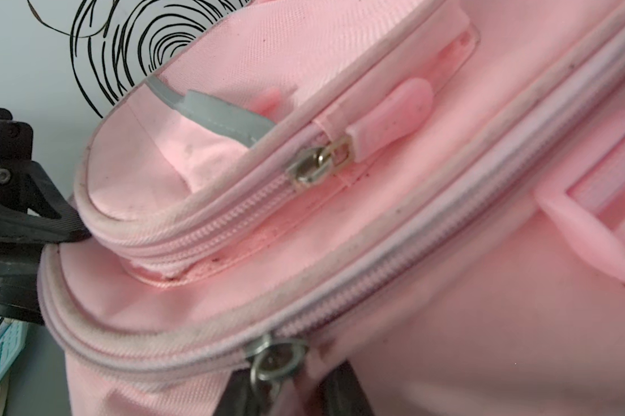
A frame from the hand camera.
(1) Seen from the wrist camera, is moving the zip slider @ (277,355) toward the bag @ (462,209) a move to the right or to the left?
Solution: Right.
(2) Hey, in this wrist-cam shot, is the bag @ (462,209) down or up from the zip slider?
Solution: Up.
